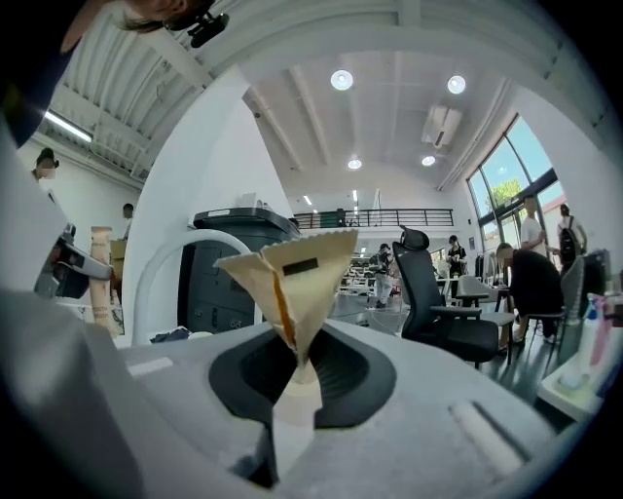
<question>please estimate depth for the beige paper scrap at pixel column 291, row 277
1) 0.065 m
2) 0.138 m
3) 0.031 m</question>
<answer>1</answer>
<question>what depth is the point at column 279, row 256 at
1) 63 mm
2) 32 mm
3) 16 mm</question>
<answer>1</answer>
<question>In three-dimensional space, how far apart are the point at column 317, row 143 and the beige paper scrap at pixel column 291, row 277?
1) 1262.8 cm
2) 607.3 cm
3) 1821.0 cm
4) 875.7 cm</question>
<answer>2</answer>
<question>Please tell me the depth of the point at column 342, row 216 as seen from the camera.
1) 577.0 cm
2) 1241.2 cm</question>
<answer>1</answer>
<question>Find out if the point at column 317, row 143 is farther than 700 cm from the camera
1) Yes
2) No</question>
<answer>2</answer>
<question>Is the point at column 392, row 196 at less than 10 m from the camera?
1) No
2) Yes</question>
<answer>2</answer>
